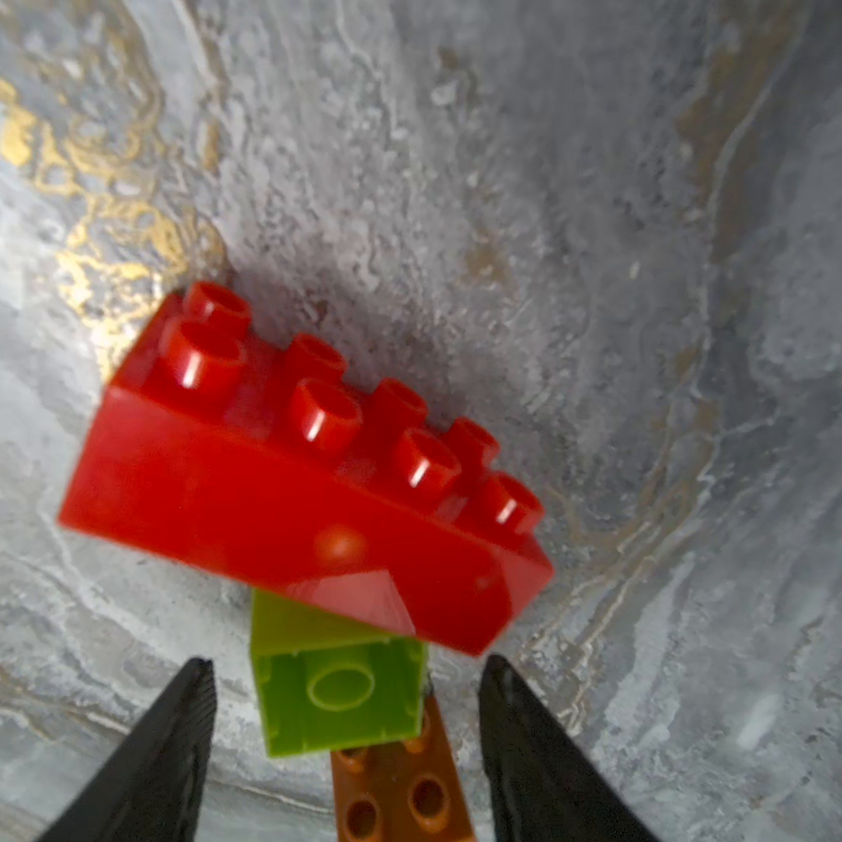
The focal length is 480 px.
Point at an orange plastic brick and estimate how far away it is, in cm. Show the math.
Pixel: (396, 783)
Edges: (335, 805), (456, 771)
Apparent size = sqrt((456 - 335)^2 + (805 - 771)^2) = 126 px
Real size ≈ 2.9 cm
Distance = focal length * real size / apparent size = 480 * 2.9 / 126 = 11.0 cm
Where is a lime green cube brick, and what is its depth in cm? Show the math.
Pixel: (339, 674)
Edges: (254, 673), (422, 684)
Apparent size = sqrt((422 - 254)^2 + (684 - 673)^2) = 168 px
Real size ≈ 3.3 cm
Distance = focal length * real size / apparent size = 480 * 3.3 / 168 = 9.4 cm
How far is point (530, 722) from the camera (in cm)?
7.4
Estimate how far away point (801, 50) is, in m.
0.07
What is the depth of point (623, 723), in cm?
15.2
